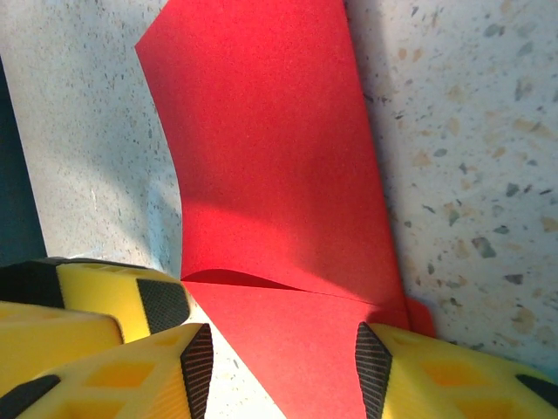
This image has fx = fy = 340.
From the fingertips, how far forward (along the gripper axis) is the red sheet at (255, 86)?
about 0.040 m
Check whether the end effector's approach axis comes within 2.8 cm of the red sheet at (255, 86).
nope
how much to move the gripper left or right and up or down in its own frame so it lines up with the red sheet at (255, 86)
left: 0.009 m; up: 0.061 m
